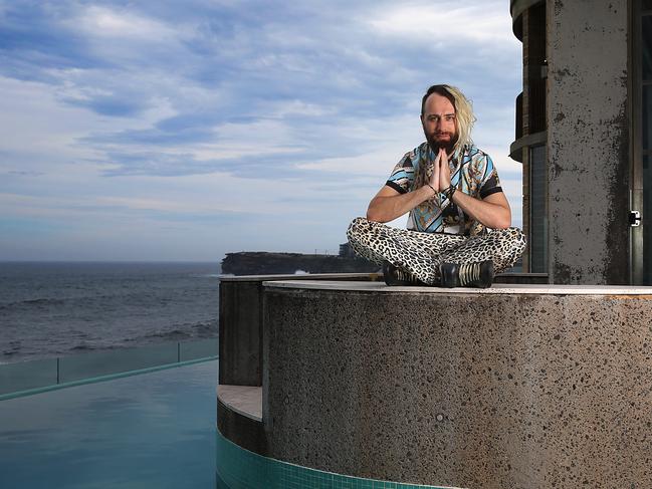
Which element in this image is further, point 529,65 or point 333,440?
point 529,65

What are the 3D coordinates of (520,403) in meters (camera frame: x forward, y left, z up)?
(4.59, -1.16, -0.95)

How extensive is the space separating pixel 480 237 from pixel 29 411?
811 cm

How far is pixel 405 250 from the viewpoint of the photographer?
16.6 ft

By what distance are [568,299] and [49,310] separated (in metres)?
79.8

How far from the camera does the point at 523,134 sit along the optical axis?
16.5m

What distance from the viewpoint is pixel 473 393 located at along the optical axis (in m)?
4.65

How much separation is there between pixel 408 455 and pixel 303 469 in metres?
0.88

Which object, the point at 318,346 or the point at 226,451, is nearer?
the point at 318,346

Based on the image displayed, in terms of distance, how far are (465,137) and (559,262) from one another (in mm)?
4361

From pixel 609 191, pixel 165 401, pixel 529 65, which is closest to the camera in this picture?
pixel 609 191

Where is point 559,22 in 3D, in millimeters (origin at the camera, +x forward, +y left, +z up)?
(9141, -2772, 2641)

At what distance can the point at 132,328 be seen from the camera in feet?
230

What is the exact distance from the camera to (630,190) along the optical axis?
8.91 metres

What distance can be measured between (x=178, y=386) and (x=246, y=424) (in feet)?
21.9

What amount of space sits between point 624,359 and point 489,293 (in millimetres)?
883

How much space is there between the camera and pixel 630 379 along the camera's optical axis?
181 inches

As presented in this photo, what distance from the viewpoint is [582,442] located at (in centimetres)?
460

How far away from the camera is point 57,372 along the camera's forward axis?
40.4 feet

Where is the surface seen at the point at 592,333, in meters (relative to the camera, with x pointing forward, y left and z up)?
(4.58, -1.59, -0.53)

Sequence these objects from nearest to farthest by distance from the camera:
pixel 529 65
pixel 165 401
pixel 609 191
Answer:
pixel 609 191 → pixel 165 401 → pixel 529 65

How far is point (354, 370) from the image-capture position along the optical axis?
497 cm

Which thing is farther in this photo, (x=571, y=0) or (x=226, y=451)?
(x=571, y=0)
